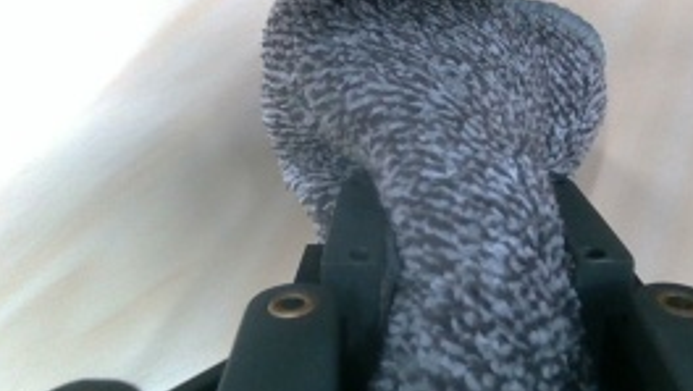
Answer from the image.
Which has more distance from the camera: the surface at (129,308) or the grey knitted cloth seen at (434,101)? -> surface at (129,308)
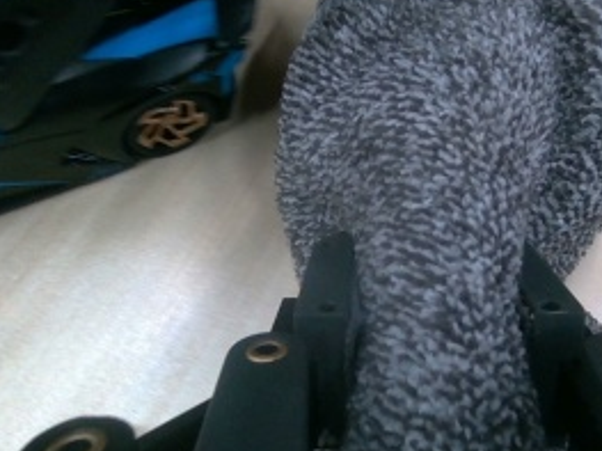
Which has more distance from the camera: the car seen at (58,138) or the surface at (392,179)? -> car seen at (58,138)
